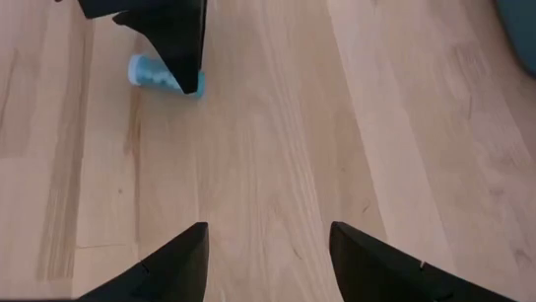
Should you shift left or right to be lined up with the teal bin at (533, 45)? right
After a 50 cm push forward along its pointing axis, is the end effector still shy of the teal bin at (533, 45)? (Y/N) N
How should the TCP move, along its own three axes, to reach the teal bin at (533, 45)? right 25.0 cm, up 6.8 cm and forward 20.8 cm
